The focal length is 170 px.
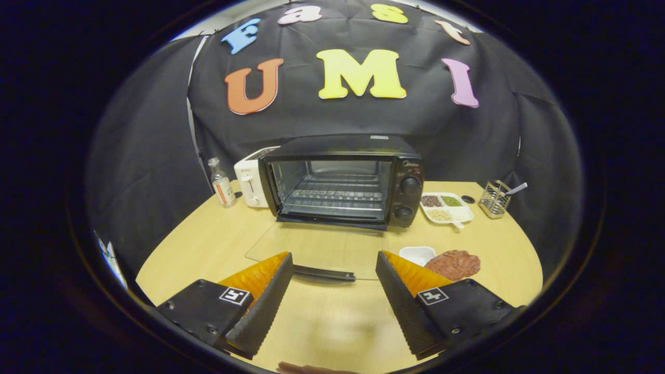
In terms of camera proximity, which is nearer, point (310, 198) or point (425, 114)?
point (310, 198)

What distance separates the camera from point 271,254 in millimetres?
315

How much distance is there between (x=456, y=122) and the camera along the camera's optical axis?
51.8cm

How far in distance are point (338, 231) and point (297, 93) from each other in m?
0.60

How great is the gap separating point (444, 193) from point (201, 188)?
1.11 m

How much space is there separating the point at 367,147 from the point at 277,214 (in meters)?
0.28

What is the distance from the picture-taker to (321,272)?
23.4cm

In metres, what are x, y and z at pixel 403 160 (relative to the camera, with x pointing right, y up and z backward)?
(0.118, 0.060, -0.277)

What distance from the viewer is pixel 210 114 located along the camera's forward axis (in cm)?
56.6

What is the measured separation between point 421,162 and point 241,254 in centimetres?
43.2

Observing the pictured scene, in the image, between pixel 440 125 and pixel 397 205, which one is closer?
pixel 397 205

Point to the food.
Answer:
(453, 264)

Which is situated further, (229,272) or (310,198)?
(310,198)

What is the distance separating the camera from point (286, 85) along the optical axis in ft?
1.74

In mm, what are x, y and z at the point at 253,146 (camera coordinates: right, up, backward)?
(-367, 217, -650)

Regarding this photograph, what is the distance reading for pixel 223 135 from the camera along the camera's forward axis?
623 millimetres

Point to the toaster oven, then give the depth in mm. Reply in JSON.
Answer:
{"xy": [343, 178], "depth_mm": 538}

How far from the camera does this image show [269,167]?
0.34m

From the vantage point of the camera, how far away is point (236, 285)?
0.08m
